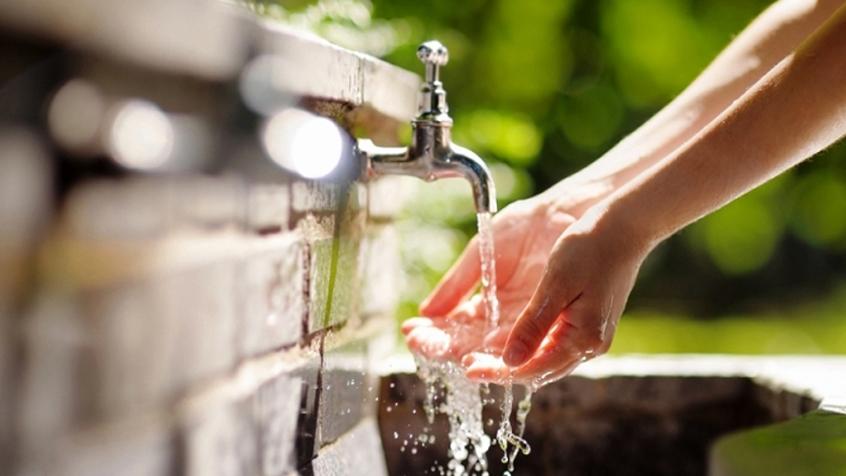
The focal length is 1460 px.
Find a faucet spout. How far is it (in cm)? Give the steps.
Location: (432, 141)
Opposite edges: (419, 47), (477, 212)
Apparent span = sqrt((477 - 419)**2 + (212 - 47)**2) = 175 px
Physical span ~ 11.5 cm
Distance = focal length * physical span / apparent span = 1460 * 11.5 / 175 = 95.9 cm
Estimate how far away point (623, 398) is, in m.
1.237
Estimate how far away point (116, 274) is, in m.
0.656
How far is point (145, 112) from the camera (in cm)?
67.2
